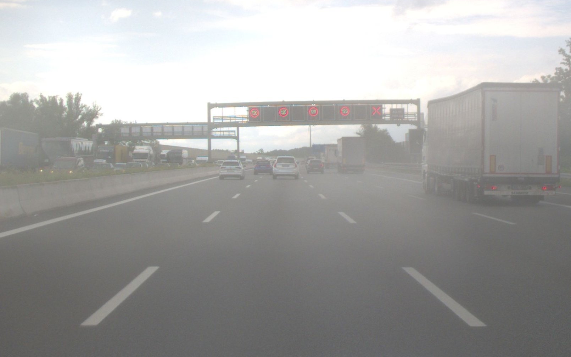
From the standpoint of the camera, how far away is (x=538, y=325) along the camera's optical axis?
445 inches

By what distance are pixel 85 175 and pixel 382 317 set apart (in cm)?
3041

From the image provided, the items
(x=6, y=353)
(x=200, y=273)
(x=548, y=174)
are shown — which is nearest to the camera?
(x=6, y=353)

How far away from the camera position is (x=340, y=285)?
14.8 meters

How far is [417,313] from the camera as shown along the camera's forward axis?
12.0m

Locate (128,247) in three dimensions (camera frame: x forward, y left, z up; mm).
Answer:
(20832, 2690, -1180)

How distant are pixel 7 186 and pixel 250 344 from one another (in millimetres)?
20958

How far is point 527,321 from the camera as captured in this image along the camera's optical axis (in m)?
11.7

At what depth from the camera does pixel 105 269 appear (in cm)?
1667

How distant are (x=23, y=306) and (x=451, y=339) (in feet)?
15.0

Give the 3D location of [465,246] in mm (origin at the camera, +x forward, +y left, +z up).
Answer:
(21340, -3156, -1179)

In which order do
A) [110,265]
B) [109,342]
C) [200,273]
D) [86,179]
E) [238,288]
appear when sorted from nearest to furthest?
[109,342] → [238,288] → [200,273] → [110,265] → [86,179]

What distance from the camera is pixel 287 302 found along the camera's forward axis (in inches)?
509

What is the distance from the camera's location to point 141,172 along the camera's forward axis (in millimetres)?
56584

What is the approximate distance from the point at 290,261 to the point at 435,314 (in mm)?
6258

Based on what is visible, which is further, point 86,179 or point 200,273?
point 86,179

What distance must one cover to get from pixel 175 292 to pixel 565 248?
9361mm

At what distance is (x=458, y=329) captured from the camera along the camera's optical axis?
11005mm

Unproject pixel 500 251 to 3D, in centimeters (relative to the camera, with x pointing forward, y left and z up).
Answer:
(2031, -360, -120)

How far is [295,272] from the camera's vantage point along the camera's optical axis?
16382 mm

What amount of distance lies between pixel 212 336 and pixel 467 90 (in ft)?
93.9

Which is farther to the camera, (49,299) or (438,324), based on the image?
(49,299)
